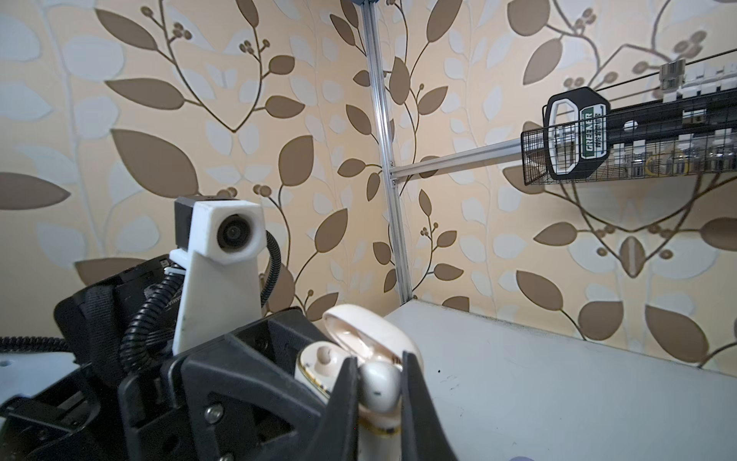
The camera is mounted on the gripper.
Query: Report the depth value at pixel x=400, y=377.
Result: Maybe 8.4 centimetres.
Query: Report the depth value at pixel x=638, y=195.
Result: Maybe 48.2 centimetres.
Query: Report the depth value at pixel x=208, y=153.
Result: Maybe 55.6 centimetres.
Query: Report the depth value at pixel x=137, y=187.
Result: Maybe 47.9 centimetres.
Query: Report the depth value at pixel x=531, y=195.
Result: Maybe 61.2 centimetres.
